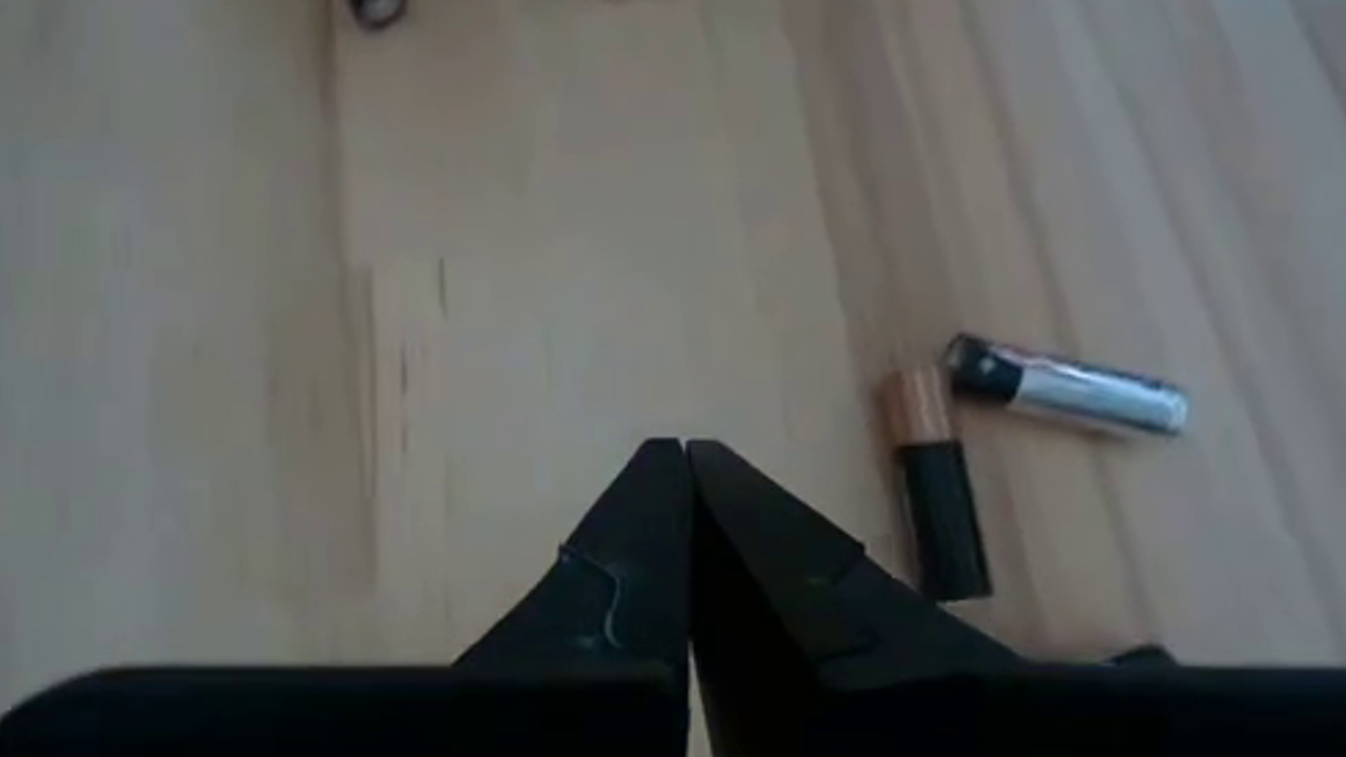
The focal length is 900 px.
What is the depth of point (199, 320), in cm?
19.8
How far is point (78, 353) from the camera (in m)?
0.195
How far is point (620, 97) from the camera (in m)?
0.219
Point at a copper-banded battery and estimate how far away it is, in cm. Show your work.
Position in the image: (917, 389)
Opposite edges: (908, 369), (959, 597)
Span in pixels = sqrt((959 - 908)^2 + (597 - 369)^2) = 234 px
True span ≈ 4.7 cm
Distance from the camera = focal length * true span / span in pixels = 900 * 4.7 / 234 = 18.1 cm
